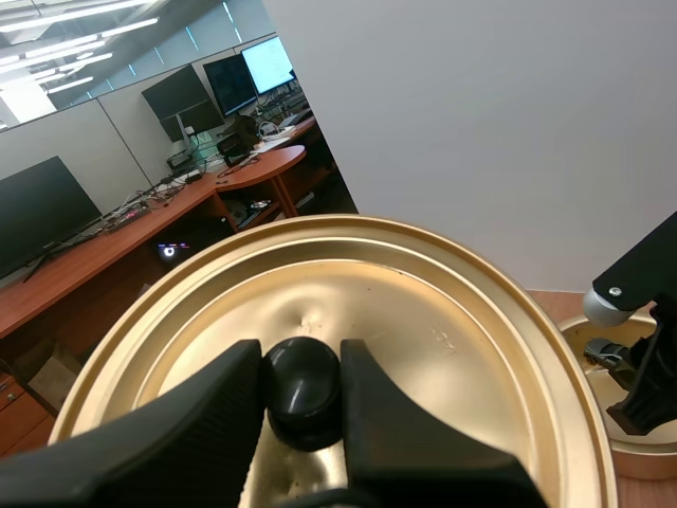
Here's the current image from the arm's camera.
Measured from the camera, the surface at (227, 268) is 0.17 m away.
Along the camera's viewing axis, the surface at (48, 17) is 3.14 m out.
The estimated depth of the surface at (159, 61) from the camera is 3.50 m.
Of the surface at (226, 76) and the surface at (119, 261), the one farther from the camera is the surface at (226, 76).
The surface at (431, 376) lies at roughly 0.15 m from the camera.
